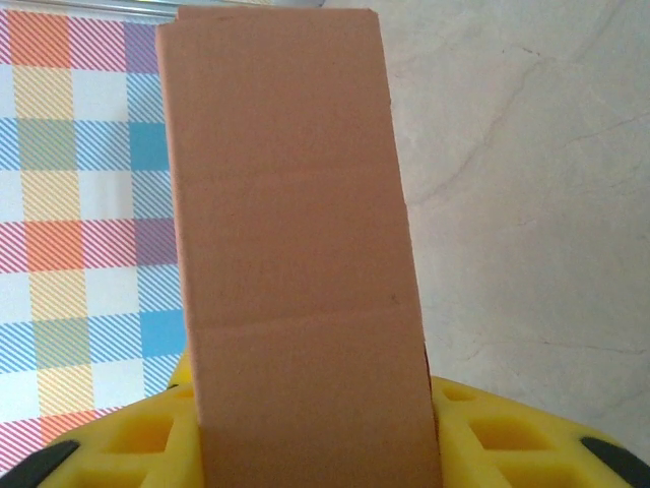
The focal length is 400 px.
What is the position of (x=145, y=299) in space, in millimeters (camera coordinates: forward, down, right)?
(741, 101, -325)

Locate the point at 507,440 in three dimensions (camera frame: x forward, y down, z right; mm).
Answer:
(71, 35, 34)

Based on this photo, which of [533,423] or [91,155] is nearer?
[533,423]

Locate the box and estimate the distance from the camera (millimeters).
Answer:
(289,224), 70 millimeters

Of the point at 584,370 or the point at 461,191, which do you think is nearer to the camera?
the point at 584,370

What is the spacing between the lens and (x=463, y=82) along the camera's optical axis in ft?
1.08

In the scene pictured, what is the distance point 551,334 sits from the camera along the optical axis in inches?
10.05

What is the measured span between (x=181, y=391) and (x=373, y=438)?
40 millimetres

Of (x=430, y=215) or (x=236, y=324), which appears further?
(x=430, y=215)

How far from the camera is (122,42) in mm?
704

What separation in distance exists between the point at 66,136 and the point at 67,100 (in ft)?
0.21

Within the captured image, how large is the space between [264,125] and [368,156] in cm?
1.9

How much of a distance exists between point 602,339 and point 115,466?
9.86 inches

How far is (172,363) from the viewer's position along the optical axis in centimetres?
76.1

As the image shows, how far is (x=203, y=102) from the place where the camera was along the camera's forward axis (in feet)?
0.23

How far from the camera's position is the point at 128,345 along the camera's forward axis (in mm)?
737

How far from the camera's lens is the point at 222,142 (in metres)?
0.07

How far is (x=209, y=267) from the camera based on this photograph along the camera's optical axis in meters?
0.07
